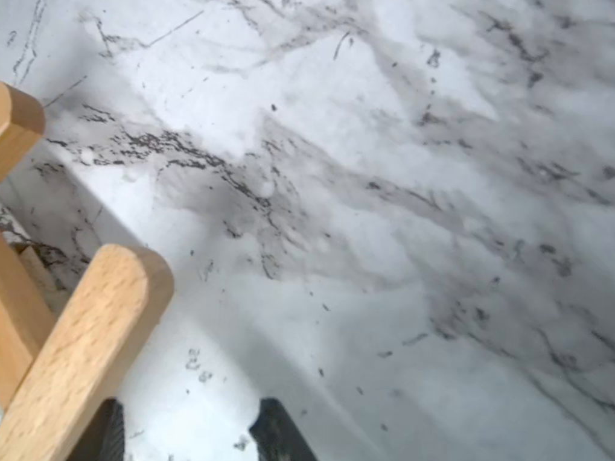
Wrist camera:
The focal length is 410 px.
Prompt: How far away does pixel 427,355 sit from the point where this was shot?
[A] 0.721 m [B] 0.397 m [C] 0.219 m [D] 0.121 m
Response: [D] 0.121 m

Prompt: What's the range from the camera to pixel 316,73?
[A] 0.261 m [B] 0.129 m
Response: [B] 0.129 m

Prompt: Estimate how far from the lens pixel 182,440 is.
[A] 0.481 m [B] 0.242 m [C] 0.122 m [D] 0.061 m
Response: [C] 0.122 m

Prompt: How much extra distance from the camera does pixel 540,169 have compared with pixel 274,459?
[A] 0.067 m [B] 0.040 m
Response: [B] 0.040 m

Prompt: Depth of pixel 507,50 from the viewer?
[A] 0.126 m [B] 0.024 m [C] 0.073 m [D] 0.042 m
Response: [A] 0.126 m

